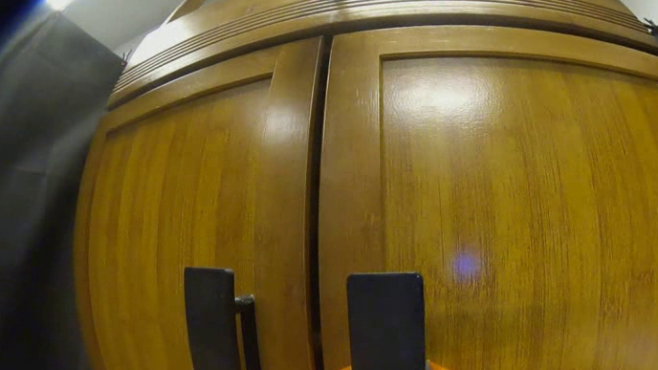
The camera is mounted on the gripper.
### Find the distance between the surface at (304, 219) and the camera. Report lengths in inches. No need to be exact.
7 inches

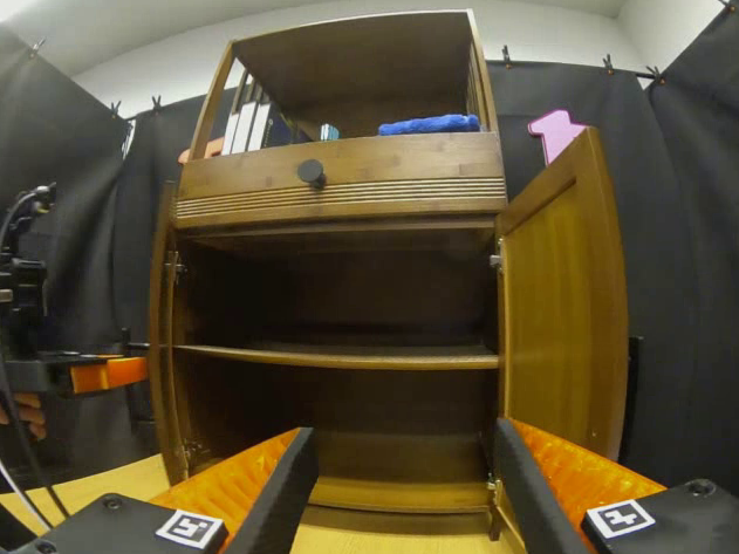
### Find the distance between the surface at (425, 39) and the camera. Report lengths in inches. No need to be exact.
30 inches

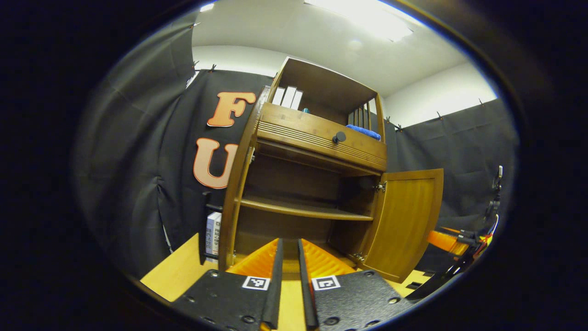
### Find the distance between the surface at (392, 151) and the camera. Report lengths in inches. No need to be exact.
44 inches

